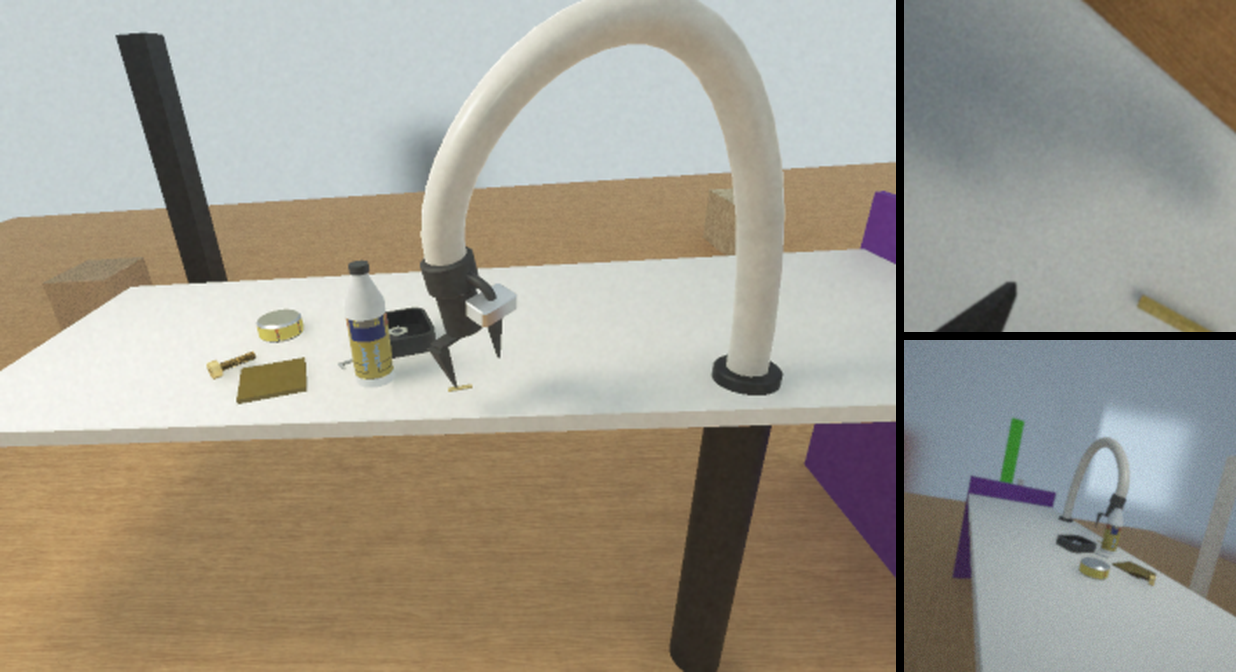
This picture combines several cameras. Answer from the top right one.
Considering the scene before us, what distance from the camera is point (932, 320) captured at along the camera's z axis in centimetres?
20.6

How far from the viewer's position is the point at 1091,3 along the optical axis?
77.0 cm

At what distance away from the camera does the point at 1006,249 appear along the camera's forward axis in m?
0.186

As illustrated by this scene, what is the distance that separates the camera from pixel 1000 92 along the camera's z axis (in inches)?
6.84

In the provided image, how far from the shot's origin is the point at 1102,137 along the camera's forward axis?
0.162m

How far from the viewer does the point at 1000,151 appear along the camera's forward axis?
0.585 feet
